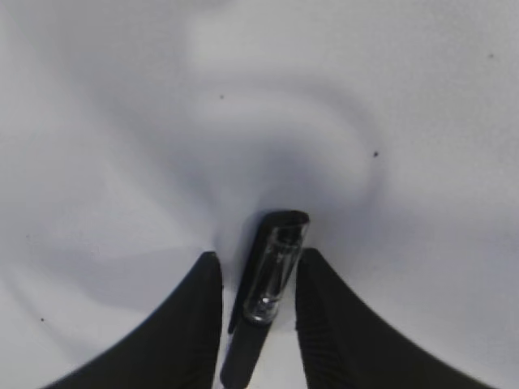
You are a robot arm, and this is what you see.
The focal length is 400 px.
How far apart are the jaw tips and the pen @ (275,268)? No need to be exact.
1 cm
